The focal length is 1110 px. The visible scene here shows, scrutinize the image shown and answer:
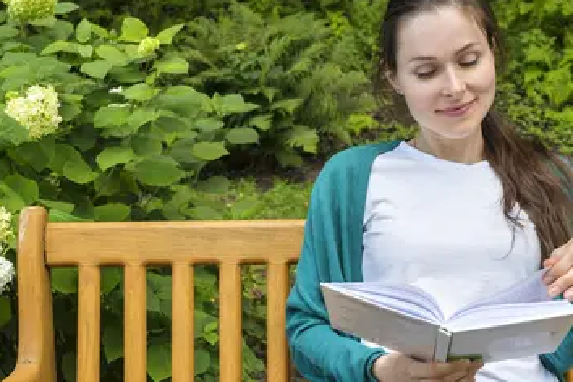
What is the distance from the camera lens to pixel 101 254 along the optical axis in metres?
2.70

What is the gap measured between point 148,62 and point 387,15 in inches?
53.2

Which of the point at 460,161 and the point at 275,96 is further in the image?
the point at 275,96

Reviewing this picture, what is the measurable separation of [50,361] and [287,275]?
619 millimetres

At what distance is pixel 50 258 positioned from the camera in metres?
2.69

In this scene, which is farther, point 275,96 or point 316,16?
point 316,16

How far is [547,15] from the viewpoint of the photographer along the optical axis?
30.6 ft

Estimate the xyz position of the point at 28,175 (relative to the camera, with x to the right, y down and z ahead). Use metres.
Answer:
(-0.74, -0.04, 3.17)

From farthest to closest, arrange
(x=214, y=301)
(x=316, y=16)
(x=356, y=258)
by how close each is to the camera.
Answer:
(x=316, y=16), (x=214, y=301), (x=356, y=258)

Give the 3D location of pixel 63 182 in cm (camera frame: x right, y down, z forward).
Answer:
(-66, -3, 329)

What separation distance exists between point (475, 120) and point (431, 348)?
652mm

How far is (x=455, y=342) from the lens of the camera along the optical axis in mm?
1701

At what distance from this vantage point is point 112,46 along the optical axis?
345cm

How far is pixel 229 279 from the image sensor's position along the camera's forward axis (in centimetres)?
267

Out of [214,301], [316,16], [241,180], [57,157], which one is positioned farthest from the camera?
[316,16]

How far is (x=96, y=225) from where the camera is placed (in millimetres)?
2702

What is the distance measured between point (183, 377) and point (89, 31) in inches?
51.6

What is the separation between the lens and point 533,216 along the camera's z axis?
7.56 feet

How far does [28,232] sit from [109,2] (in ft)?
25.0

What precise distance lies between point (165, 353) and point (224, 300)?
0.63m

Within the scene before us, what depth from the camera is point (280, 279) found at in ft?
8.74

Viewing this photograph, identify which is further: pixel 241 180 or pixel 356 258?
pixel 241 180

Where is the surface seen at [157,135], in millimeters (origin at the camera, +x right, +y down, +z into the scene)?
(-374, -162, 3230)
